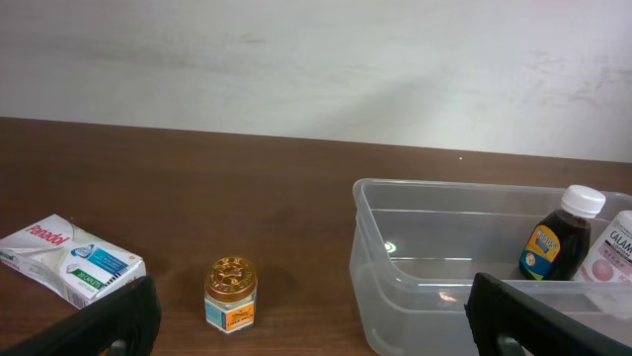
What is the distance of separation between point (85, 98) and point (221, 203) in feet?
1.183

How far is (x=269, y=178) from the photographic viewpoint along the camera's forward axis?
1.594 feet

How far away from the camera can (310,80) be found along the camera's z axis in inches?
22.89

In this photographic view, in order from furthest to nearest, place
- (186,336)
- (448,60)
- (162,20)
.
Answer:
(448,60) > (162,20) > (186,336)

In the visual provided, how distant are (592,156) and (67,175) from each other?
3.291ft

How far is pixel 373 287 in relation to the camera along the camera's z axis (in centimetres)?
24.5

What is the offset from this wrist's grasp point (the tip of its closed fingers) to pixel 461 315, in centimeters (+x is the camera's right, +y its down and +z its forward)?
(10.4, 6.5, 13.3)

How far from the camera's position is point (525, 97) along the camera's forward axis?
2.087 feet

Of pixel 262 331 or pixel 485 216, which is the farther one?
pixel 485 216

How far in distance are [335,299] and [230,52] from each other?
0.440m

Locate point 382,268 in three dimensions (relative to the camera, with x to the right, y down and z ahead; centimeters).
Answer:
(4.5, 6.2, 22.2)

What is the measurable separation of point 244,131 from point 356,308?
0.420 meters

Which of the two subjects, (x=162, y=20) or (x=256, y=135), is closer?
(x=162, y=20)

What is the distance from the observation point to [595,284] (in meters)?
0.224

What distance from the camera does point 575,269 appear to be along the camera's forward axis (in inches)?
12.56

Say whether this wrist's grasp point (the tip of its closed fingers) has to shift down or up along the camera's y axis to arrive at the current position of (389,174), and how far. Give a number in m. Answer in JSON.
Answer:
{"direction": "up", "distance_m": 0.041}

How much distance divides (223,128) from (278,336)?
1.432ft

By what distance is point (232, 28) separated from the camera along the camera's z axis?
528mm

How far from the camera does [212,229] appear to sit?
37.0 centimetres

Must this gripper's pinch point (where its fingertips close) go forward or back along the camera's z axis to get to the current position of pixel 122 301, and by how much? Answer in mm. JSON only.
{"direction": "back", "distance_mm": 17}

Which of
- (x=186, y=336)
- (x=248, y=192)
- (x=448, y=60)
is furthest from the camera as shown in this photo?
(x=448, y=60)

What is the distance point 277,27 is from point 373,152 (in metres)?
0.279

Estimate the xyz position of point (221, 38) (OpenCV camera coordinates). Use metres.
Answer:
(-0.160, -0.235, 0.534)

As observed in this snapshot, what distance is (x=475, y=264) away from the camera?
368mm

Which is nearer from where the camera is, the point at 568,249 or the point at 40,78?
the point at 568,249

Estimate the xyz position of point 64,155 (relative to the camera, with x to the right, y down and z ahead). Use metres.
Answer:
(-0.376, -0.034, 0.472)

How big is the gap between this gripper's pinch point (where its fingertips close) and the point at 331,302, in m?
0.223
